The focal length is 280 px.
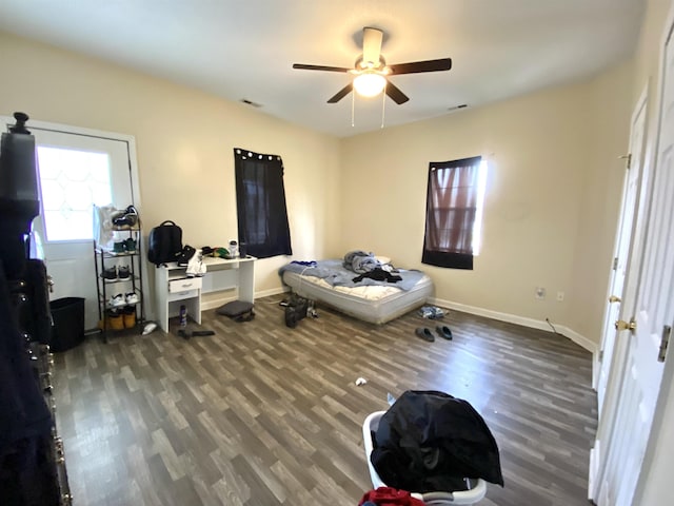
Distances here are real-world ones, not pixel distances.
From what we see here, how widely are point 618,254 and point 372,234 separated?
331 cm

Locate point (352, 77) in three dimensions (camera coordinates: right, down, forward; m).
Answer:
(0.16, -1.83, 2.95)

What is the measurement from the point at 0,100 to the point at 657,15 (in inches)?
180

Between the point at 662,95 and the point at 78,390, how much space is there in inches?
145

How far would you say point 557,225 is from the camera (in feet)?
10.6

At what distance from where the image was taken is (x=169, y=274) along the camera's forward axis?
3.02 meters

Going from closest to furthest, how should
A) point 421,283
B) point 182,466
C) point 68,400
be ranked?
1. point 182,466
2. point 68,400
3. point 421,283

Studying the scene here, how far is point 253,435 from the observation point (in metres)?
1.72

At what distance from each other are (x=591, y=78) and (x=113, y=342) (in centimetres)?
549

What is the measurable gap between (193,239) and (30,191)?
10.2 feet

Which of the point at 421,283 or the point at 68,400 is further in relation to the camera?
the point at 421,283

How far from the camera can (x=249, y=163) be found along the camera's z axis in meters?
4.03

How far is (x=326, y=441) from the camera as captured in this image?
5.56 feet

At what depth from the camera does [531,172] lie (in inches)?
132

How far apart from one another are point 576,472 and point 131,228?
3864 millimetres

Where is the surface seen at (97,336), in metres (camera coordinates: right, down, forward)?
(-2.46, 0.86, 2.90)

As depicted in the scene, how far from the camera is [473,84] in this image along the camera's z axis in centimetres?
304

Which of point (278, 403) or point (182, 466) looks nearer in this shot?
point (182, 466)

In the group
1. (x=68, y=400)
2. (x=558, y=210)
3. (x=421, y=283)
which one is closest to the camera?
(x=68, y=400)

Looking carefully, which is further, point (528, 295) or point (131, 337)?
point (528, 295)

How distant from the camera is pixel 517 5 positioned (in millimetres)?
1903

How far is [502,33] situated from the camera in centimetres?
219

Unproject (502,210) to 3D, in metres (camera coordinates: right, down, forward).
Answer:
(2.11, -0.54, 3.60)
